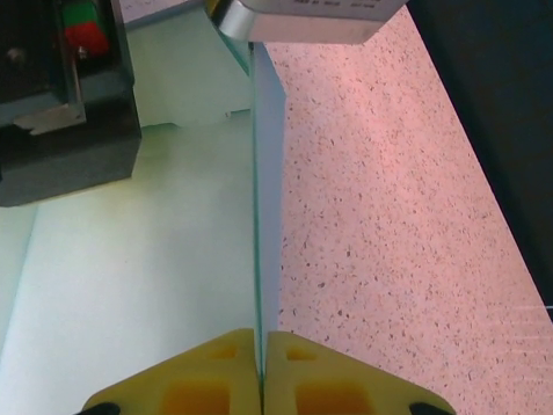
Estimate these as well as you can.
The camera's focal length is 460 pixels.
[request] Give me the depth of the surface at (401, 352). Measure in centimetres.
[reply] 29.3 cm
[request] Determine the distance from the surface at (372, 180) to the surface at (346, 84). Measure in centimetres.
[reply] 7.0 cm
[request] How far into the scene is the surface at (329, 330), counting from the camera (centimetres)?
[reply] 25.6 cm
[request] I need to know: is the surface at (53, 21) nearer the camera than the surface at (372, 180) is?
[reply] Yes
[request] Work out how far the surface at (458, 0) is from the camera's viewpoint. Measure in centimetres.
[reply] 39.8 cm
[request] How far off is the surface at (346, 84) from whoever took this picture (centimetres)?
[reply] 31.8 cm
